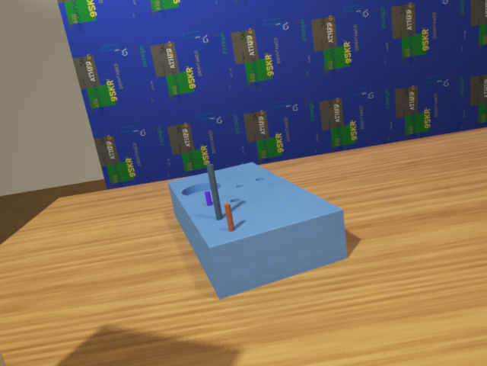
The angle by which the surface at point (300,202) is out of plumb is 90°.
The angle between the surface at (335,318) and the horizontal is 0°.
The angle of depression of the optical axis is 16°.
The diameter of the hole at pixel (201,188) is 4 centimeters.
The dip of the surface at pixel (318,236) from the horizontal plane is 90°.
